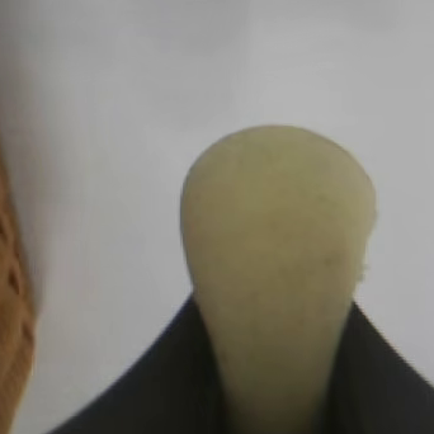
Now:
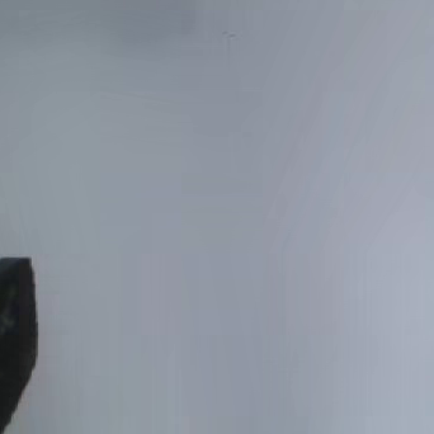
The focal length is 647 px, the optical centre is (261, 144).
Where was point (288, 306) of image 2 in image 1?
[429, 32]
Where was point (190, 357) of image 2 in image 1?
[293, 99]
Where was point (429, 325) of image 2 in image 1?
out of view
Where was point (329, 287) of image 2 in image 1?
out of view
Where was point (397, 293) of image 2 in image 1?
out of view
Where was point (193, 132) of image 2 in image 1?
out of view
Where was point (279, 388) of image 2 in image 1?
[411, 146]
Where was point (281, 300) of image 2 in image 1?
[418, 23]
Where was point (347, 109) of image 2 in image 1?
out of view
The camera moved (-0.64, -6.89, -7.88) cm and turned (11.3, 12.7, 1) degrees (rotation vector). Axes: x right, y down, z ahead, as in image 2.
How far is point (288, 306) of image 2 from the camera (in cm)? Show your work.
In image 1: (429, 32)
Lens distortion: small
Without the rotation = (429, 32) rotated by (-11.3, -12.7, -1) degrees = (279, 161)
Parallax in y = 161 - 306 = -145 px
Pixels from centre = 161 - 144 = 17 px
Depth = (focal length × move down - pixels from centre × move ahead) / parallax = (647 × (-6.89) - 17 × (-7.88)) / (-145) = (-4457.83 - (-133.96)) / (-145) = -4323.87 / (-145) = 29.8 cm
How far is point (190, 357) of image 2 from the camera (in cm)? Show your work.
In image 1: (293, 99)
Lens distortion: small
Without the rotation = (293, 99) rotated by (-11.3, -12.7, -1) degrees = (148, 229)
Parallax in y = 229 - 357 = -128 px
Pixels from centre = 229 - 144 = 85 px
Depth = (focal length × move down - pixels from centre × move ahead) / parallax = (647 × (-6.89) - 85 × (-7.88)) / (-128) = (-4457.83 - (-669.8)) / (-128) = -3788.03 / (-128) = 29.6 cm
